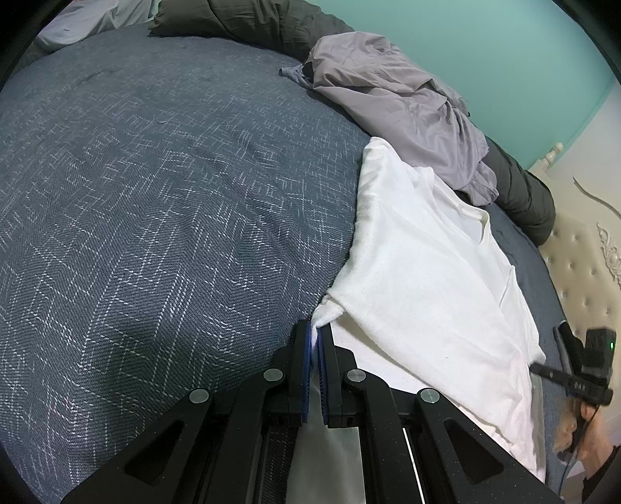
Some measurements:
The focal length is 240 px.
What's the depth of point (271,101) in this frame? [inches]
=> 9.5 in
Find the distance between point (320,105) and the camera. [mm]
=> 301 mm
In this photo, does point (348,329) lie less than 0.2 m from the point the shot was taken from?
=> yes
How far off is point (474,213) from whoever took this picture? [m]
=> 0.363 m
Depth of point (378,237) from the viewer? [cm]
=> 16.2 cm
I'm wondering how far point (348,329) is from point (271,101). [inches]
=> 10.7 in
